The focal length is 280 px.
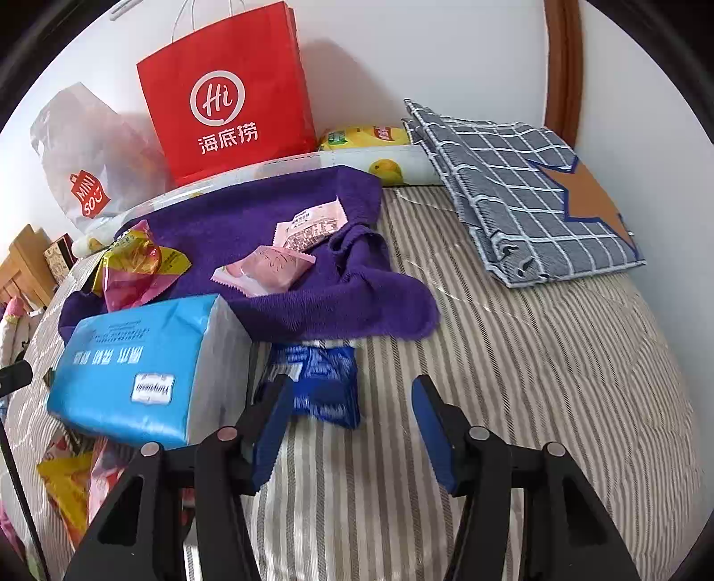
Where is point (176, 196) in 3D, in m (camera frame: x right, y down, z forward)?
(-0.241, -0.156, 0.297)

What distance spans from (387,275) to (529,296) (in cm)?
12.5

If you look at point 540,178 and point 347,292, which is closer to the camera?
point 347,292

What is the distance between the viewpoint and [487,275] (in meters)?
0.21

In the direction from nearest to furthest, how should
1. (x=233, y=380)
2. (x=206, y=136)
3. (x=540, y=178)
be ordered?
(x=233, y=380)
(x=540, y=178)
(x=206, y=136)

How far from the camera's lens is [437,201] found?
0.30 m

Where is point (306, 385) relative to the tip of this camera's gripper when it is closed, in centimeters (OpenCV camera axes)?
(-2.6, 0.4, 1.5)

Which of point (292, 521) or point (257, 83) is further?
point (257, 83)

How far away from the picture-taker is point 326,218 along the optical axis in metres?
0.23

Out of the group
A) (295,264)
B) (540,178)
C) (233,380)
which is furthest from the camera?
(540,178)

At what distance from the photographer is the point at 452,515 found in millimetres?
104

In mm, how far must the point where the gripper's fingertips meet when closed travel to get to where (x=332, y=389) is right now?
19

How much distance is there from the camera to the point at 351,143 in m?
0.34

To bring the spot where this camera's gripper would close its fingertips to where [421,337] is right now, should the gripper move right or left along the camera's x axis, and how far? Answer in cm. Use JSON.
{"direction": "right", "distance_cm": 4.4}

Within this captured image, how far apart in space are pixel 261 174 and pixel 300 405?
0.28 metres

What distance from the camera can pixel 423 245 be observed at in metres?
0.24

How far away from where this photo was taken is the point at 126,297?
18.9cm

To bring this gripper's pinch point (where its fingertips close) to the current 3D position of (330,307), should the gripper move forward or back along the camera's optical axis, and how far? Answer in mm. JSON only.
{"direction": "forward", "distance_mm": 34}

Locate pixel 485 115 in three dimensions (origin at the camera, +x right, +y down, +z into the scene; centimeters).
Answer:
(24.8, -36.3, 37.0)

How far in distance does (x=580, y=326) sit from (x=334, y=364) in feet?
0.65

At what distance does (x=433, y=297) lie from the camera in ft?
0.63

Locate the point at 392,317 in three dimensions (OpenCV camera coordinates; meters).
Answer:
(0.026, 0.004, 0.175)

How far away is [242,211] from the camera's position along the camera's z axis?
11.87 inches

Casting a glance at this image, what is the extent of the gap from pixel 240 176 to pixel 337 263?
8.29 inches

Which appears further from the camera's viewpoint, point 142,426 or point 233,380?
point 233,380

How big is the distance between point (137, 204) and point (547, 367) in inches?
21.85

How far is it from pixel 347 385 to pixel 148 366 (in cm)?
10.7
